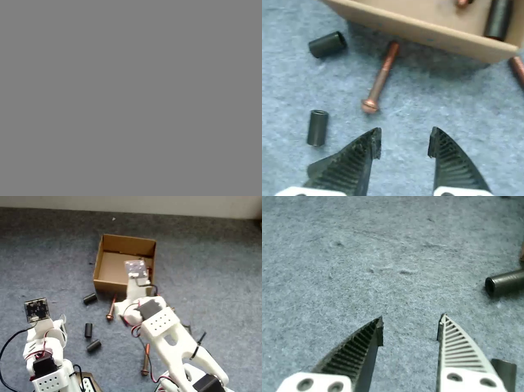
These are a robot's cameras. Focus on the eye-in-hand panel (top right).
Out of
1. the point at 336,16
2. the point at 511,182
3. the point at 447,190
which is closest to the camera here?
the point at 447,190

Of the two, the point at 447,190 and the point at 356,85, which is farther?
the point at 356,85

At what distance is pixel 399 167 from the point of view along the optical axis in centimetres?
19.6

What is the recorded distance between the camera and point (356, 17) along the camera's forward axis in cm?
17.3

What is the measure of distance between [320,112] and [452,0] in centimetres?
16.8

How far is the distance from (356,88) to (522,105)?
158 mm

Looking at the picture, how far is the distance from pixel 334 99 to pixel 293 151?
77 millimetres

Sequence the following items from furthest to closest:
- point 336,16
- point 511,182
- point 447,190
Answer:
point 336,16 → point 511,182 → point 447,190

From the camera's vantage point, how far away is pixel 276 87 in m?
0.221

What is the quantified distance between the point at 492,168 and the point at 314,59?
20.9 cm

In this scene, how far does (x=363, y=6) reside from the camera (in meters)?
0.144

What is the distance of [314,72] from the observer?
21.1cm

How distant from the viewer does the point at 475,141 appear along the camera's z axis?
18.1 centimetres

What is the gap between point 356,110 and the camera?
8.02 inches

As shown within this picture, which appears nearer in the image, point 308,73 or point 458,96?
point 458,96

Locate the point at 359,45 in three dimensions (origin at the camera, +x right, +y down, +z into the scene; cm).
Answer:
(-3.4, -5.4, 20.0)

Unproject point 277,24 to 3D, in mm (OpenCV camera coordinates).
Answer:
(-128, -82, 217)

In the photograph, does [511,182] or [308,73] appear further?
[308,73]

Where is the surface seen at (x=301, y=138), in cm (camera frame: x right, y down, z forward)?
(-10.1, 4.5, 21.7)

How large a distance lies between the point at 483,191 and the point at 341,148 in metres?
0.164

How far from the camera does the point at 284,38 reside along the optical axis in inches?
8.53

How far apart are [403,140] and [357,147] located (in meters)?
0.096

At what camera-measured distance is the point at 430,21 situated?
18.3cm
